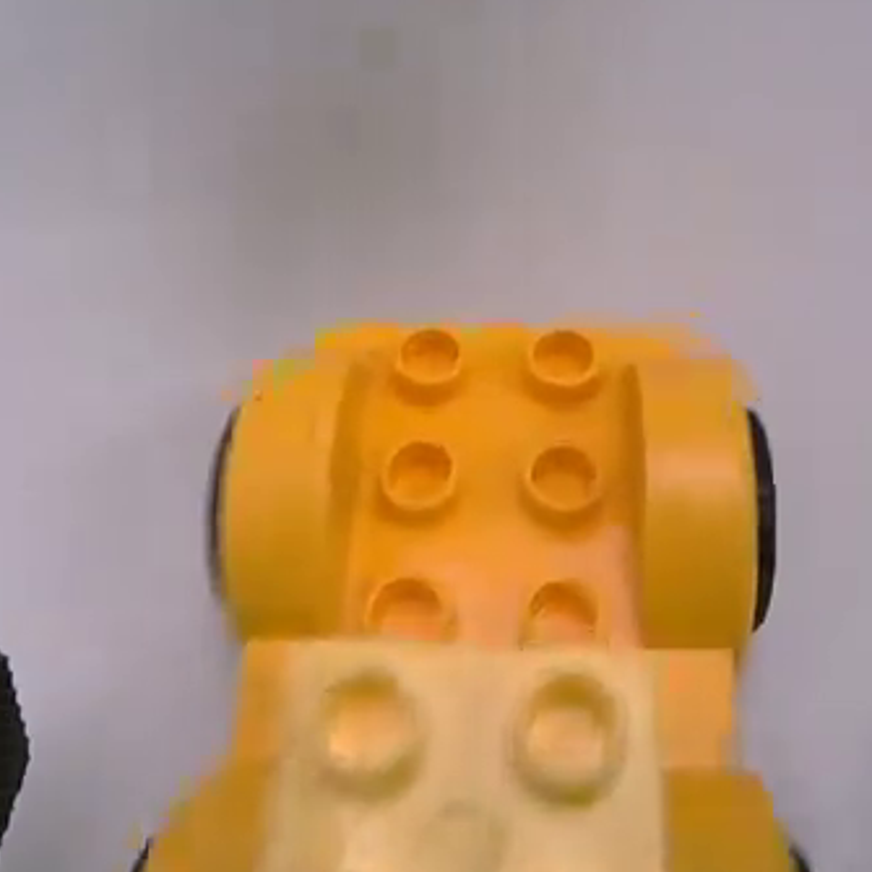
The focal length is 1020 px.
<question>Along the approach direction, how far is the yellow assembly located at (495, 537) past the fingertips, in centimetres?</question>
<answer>2.0</answer>
